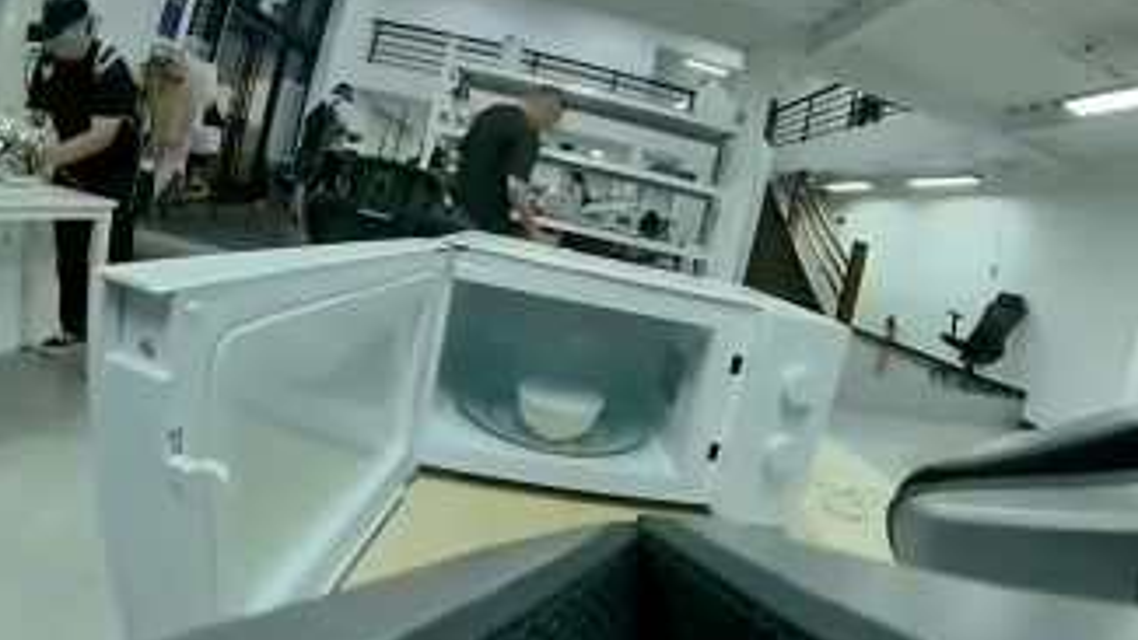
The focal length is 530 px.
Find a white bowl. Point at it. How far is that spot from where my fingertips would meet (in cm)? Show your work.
Where the fingertips would meet: pixel (669, 500), depth ~ 11.0 cm
White bowl: pixel (558, 410), depth ~ 58.8 cm
Forward = object depth - fingertip depth = 58.8 - 11.0 = 47.8 cm
Right of the fingertips ~ -9.3 cm
Down from the fingertips ~ 12.2 cm
Straight-line distance = sqrt(forward**2 + right**2 + down**2) = sqrt(47.8**2 + (-9.3)**2 + 12.2**2) = 50.2 cm
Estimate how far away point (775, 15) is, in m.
3.790
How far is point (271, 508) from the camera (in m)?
0.247
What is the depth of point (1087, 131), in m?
3.671
